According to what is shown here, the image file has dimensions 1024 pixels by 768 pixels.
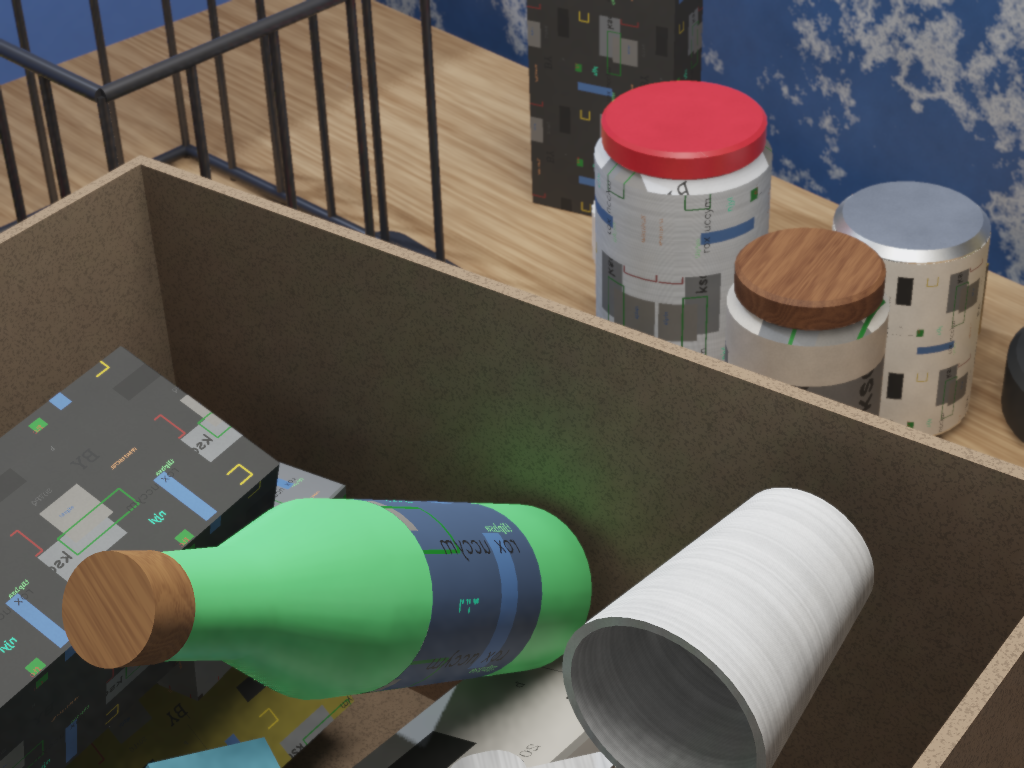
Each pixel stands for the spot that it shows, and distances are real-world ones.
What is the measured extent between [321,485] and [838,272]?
9.89 inches

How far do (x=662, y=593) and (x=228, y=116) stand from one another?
2.304 feet

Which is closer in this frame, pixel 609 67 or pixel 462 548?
pixel 462 548

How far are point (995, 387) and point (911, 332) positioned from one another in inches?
3.97

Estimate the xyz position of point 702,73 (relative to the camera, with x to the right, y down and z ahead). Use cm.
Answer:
(12.2, -19.9, 123.4)

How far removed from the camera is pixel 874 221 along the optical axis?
35.90 inches

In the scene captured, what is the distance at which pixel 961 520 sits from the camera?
1.934ft

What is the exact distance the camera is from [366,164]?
100.3 centimetres

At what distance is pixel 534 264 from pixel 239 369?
13.93 inches

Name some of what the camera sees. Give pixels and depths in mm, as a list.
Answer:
- can [925,295]: 898 mm
- cup [737,619]: 531 mm

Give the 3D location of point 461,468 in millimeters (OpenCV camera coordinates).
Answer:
(-19, 32, 722)

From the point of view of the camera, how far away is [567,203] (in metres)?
1.146

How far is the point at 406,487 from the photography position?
748 mm

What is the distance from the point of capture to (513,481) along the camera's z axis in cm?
70.7

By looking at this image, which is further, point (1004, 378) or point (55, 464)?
point (1004, 378)

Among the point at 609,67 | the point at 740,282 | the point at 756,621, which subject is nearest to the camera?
the point at 756,621

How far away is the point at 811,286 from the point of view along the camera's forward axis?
0.822 meters

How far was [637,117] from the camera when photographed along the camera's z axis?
948 mm
